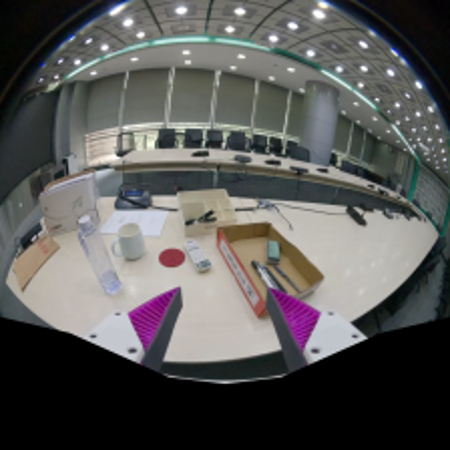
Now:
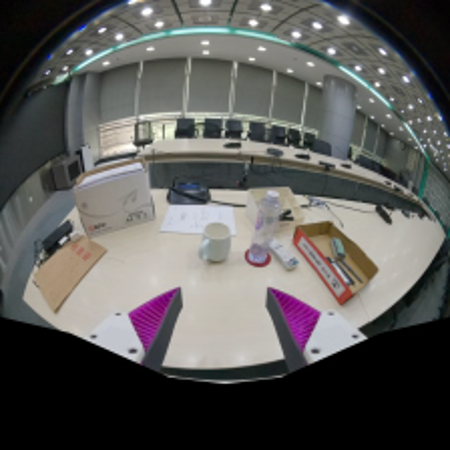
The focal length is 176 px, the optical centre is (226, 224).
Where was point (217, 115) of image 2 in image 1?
[199, 125]
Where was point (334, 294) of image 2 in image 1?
[250, 302]
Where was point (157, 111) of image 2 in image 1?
[141, 121]
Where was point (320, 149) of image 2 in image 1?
[298, 156]
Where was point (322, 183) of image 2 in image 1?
[295, 189]
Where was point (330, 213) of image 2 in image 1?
[279, 216]
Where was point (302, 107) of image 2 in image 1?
[284, 115]
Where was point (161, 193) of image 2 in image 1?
[110, 200]
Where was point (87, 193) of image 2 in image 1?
[47, 199]
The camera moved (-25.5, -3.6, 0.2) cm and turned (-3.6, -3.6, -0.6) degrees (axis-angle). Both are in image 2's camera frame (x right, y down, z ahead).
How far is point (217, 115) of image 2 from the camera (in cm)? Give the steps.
Match in image 1: (199, 125)
Lens distortion: too large to triangulate
Depth by eye ≈ 456.9 cm
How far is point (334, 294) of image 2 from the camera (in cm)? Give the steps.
Match in image 1: (250, 302)
Lens distortion: too large to triangulate
Depth by eye ≈ 45.0 cm
